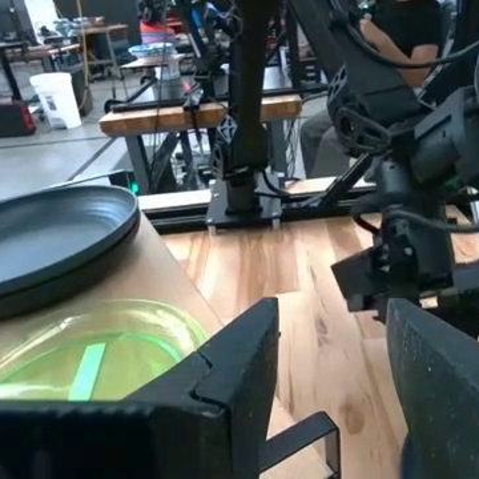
### Would the part of the dark plate at (20, 241) survive a crop that discards the left half of the image?
No.

### If you faced the camera, which of your ears, left or right, would be farther from the translucent green plate at (93, 350)?
Left.

